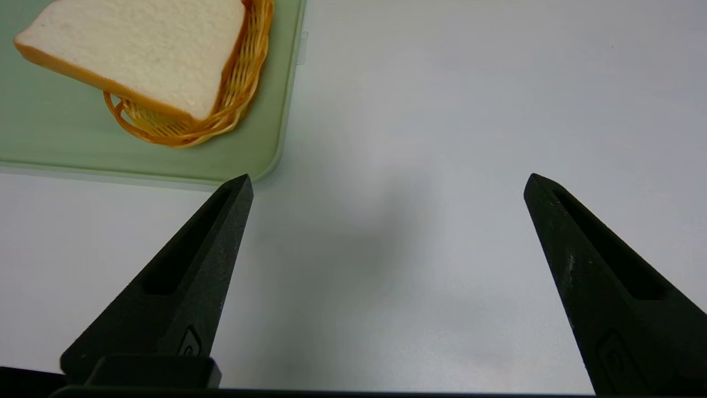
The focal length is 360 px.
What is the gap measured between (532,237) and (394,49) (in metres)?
0.177

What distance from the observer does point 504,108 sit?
0.269m

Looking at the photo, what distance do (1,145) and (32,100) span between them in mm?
42

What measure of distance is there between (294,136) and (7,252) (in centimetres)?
23.4

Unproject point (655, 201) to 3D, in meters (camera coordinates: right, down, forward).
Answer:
(0.209, 0.000, 0.248)

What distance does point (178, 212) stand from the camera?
10.51 inches

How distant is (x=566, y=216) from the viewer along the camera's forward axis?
9.3 cm

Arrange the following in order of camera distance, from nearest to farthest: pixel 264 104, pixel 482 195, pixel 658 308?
pixel 658 308 < pixel 482 195 < pixel 264 104

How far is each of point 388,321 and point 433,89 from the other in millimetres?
175

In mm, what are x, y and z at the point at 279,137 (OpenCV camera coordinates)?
(-58, -48, 271)

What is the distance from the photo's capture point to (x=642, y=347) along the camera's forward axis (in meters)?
0.066

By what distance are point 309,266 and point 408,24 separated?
0.679ft

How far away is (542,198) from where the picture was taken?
10.6cm

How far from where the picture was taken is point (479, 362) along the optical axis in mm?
233

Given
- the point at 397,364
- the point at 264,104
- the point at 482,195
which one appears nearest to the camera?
the point at 397,364

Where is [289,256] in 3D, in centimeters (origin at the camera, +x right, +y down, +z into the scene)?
(-4.8, 3.9, 25.5)

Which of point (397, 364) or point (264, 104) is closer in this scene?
point (397, 364)

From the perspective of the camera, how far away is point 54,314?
0.257 m

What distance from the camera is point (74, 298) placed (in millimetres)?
258

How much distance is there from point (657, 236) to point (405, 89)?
8.02 inches

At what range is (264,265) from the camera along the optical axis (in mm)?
255

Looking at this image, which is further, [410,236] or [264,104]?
[264,104]
